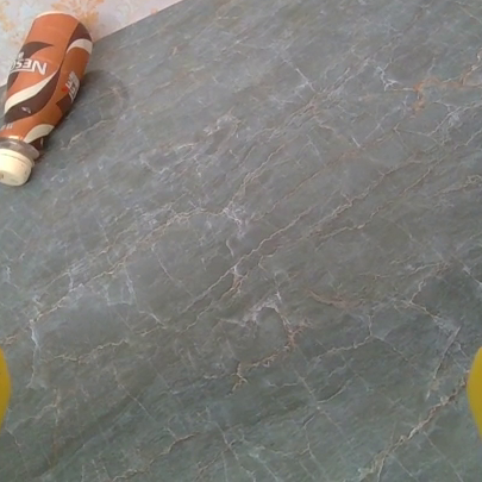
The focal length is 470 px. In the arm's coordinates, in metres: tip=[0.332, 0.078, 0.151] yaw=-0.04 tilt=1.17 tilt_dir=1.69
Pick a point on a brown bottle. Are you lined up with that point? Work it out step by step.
Brown bottle: pixel (48, 68)
Where the gripper would land, going straight down: (354, 471)
Offset right in the image ≈ -0.204 m
Offset up in the image ≈ 0.304 m
Image right, in the arm's axes = (cos(yaw), sin(yaw)) = (cos(-0.04), sin(-0.04)) = (0.999, -0.040)
Image up, in the arm's axes = (-sin(yaw), cos(yaw)) = (0.040, 0.999)
Move = offset right * image right + offset up * image up = -0.204 * (0.999, -0.040) + 0.304 * (0.040, 0.999) = (-0.192, 0.312) m
New position = tip + move = (0.332, 0.078) + (-0.192, 0.312) = (0.140, 0.390) m
Length of the move = sqrt((-0.192)^2 + 0.312^2) = 0.366 m
Lined up (within 0.02 m)? 0.366 >= 0.02, so no
